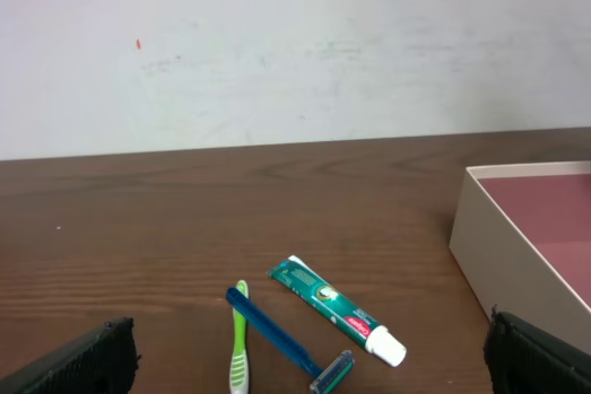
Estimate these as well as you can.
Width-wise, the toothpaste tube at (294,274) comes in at 0.021 meters.
